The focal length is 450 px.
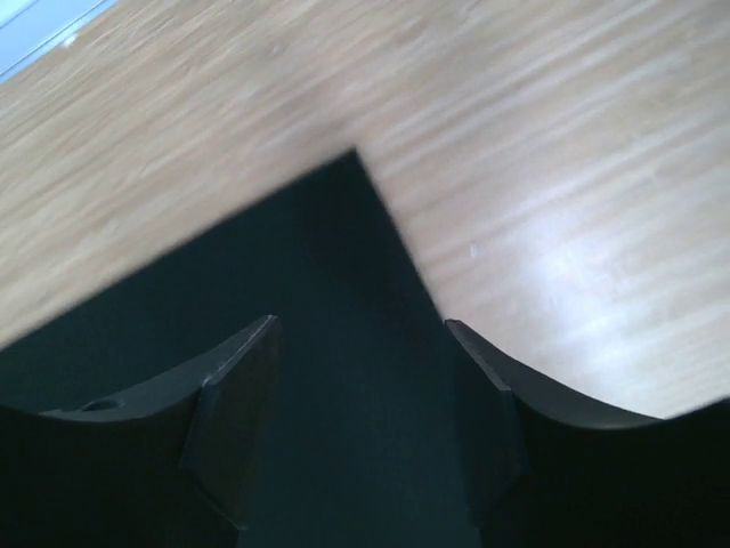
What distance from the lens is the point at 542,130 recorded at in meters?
0.23

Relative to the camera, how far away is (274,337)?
0.456ft

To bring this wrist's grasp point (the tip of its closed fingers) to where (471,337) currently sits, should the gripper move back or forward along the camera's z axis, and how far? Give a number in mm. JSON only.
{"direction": "back", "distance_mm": 28}

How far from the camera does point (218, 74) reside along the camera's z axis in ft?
0.80

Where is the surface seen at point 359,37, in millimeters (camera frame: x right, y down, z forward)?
(-4, -123, 231)

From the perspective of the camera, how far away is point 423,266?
0.24m

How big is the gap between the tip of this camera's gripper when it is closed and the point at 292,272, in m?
0.11

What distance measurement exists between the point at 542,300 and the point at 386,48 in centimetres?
15.7

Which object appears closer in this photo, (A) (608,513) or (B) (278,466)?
(A) (608,513)

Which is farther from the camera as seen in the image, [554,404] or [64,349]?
[64,349]

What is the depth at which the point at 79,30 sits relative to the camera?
248 mm

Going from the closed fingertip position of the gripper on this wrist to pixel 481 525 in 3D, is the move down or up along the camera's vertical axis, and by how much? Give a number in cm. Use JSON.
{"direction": "down", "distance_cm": 3.7}

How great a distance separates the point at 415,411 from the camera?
0.849 ft

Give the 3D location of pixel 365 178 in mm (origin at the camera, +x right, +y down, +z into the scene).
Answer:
(-1, -51, 242)

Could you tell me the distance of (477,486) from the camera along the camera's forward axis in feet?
0.33

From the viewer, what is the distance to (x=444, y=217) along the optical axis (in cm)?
24.0

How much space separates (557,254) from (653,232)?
0.160ft

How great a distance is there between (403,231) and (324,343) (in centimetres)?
7.9

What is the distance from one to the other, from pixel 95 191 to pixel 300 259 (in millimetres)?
130

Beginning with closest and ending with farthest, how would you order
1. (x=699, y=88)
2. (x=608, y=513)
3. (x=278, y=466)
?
1. (x=608, y=513)
2. (x=699, y=88)
3. (x=278, y=466)

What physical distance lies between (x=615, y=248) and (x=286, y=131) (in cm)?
18.5

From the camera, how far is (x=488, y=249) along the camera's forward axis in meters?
0.24

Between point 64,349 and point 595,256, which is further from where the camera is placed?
point 64,349

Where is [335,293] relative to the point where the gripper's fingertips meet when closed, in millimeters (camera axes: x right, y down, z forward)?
(-15, -6, 104)

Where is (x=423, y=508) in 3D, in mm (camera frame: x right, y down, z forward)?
(34, 142, 268)

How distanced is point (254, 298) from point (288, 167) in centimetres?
7.7

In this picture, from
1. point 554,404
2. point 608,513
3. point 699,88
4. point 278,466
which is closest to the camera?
point 608,513
